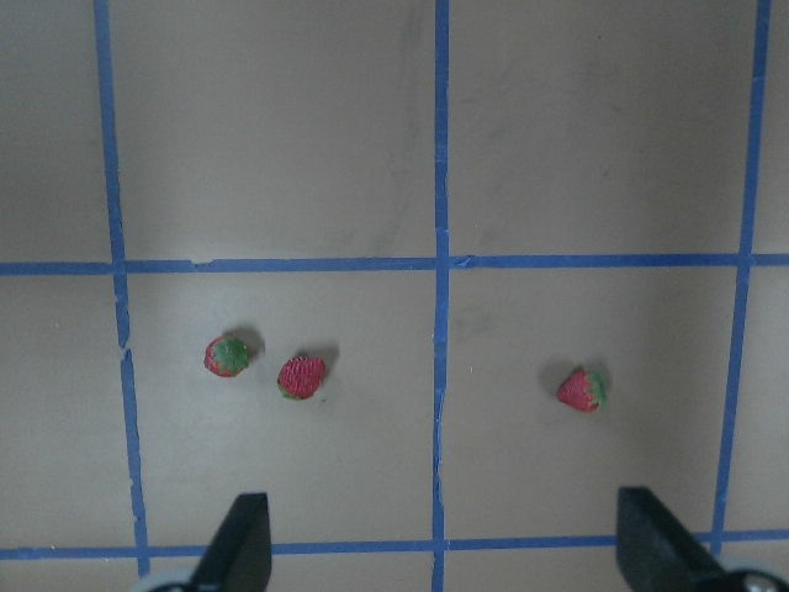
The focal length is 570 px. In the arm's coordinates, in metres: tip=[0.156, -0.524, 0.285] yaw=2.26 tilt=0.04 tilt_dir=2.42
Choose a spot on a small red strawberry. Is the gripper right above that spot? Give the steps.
Small red strawberry: pixel (582, 391)
Going straight down, the gripper lands at: (401, 336)
Offset right in the picture ≈ 0.136 m
Offset up in the picture ≈ -0.043 m
Picture right, in the arm's axes = (cos(yaw), sin(yaw)) = (cos(2.26), sin(2.26)) = (-0.636, 0.772)
Picture up, in the arm's axes = (-sin(yaw), cos(yaw)) = (-0.772, -0.636)
Move = offset right * picture right + offset up * picture up = 0.136 * (-0.636, 0.772) + (-0.043) * (-0.772, -0.636) = (-0.053, 0.132) m
Target = tip + move = (0.156, -0.524) + (-0.053, 0.132) = (0.103, -0.392) m
Length of the move = sqrt((-0.053)^2 + 0.132^2) = 0.142 m
Lined up (within 0.02 m)? 0.142 >= 0.02, so no
